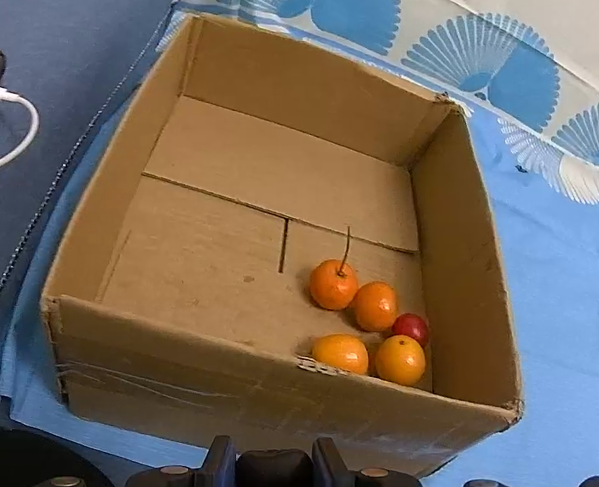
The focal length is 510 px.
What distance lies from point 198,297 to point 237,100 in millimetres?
239

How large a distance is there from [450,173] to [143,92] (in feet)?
0.942

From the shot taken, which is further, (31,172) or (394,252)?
(394,252)

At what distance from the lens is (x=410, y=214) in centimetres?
50.2

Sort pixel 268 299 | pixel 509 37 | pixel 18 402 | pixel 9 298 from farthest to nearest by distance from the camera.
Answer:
pixel 509 37, pixel 268 299, pixel 9 298, pixel 18 402

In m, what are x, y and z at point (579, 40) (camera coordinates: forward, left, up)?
(0.679, -0.448, 0.346)

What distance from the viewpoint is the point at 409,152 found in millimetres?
537

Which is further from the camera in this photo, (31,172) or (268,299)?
(268,299)

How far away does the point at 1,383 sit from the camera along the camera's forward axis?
0.902 ft

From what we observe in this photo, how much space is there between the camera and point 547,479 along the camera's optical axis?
0.390m

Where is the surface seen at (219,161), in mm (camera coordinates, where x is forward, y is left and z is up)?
(463, 74, 78)

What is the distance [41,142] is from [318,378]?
25.1 cm

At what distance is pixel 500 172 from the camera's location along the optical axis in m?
0.667

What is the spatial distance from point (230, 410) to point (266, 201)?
0.220 meters

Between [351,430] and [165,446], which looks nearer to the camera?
[351,430]

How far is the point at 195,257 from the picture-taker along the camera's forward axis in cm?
38.8

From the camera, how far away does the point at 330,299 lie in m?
0.380

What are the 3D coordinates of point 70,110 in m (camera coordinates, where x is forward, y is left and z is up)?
(0.365, 0.179, 0.112)

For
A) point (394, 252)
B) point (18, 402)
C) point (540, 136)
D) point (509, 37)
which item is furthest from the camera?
point (540, 136)

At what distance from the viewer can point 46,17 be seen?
349mm

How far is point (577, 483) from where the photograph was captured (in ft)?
1.297

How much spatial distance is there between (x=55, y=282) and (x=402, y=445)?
23.0 cm

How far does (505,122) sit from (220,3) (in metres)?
0.456
